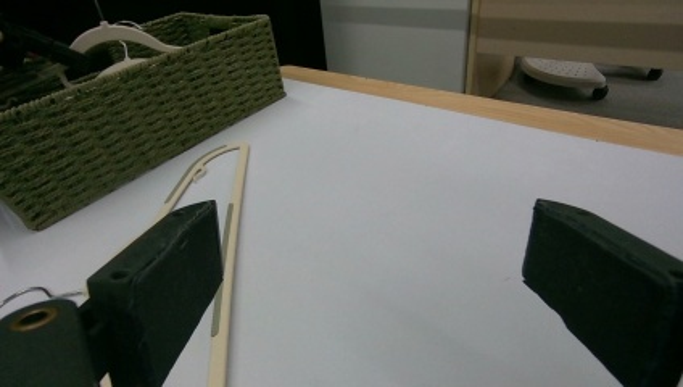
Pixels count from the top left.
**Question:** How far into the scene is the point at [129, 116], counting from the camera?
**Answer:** 15.9 in or so.

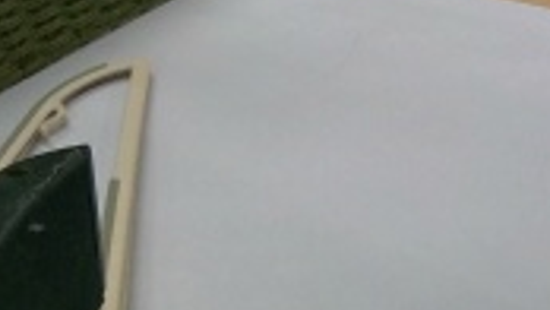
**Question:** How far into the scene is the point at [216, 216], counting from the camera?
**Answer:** 13.7 in or so.

